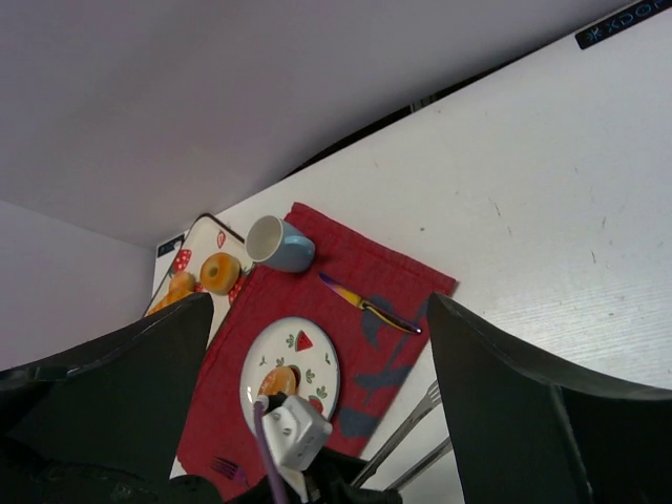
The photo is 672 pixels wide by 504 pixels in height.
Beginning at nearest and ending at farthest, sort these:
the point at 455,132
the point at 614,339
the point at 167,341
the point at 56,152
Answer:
1. the point at 167,341
2. the point at 614,339
3. the point at 455,132
4. the point at 56,152

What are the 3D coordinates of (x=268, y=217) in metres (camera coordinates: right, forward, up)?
(-0.111, 0.674, 0.066)

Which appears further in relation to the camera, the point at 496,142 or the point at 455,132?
the point at 455,132

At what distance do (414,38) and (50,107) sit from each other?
1.932 feet

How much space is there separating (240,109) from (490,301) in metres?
0.511

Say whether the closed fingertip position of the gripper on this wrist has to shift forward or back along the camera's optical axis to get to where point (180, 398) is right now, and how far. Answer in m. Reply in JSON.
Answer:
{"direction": "back", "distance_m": 0.030}

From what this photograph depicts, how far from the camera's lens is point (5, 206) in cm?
83.5

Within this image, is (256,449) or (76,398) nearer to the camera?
(76,398)

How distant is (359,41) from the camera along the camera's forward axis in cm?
60.5

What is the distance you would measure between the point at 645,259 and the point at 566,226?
90 millimetres

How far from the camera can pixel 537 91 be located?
0.582m

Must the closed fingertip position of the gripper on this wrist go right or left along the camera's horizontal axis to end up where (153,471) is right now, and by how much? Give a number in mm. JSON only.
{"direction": "left", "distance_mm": 40}

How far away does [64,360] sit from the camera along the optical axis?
0.272ft

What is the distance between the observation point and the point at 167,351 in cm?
11.0

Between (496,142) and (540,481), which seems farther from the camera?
(496,142)

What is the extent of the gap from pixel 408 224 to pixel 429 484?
14.16 inches

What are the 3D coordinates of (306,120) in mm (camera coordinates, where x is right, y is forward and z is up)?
(-55, 742, 249)

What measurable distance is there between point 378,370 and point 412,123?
410mm

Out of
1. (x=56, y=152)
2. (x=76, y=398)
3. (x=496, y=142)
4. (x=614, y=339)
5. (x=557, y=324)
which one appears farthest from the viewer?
(x=56, y=152)

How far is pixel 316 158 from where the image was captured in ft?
2.707

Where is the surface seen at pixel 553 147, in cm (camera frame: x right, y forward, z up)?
(29.0, 54.4, 14.8)

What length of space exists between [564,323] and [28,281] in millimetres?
959

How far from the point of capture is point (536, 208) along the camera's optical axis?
534mm

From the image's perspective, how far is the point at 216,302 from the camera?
84.3 centimetres

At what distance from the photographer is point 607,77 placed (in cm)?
53.1

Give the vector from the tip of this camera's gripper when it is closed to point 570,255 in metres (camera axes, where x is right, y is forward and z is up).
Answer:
(0.289, 0.344, 0.020)

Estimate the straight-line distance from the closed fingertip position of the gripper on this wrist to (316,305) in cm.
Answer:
53.9
